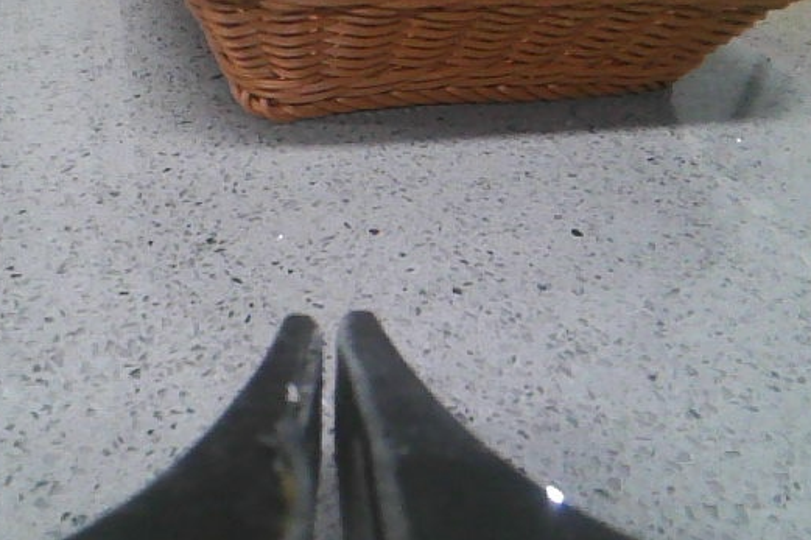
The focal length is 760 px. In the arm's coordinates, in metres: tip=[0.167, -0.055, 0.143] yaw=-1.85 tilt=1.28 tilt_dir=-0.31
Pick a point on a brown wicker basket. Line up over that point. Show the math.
Brown wicker basket: at (453, 0)
Spot straight below the gripper: (298, 537)
Gap right in the picture ≈ 0.034 m
Gap up in the picture ≈ 0.127 m
Picture right, in the arm's axes = (cos(yaw), sin(yaw)) = (cos(-1.85), sin(-1.85)) = (-0.276, -0.961)
Picture up, in the arm's axes = (-sin(yaw), cos(yaw)) = (0.961, -0.276)
Move = gap right × picture right + gap up × picture up = 0.034 × (-0.276, -0.961) + 0.127 × (0.961, -0.276) = (0.113, -0.068) m
New position = tip + move = (0.167, -0.055) + (0.113, -0.068) = (0.280, -0.123) m
Length of the move = √(0.113² + (-0.068)²) = 0.132 m
Lined up before moving (within 0.02 m)? 0.132 ≥ 0.02, so no
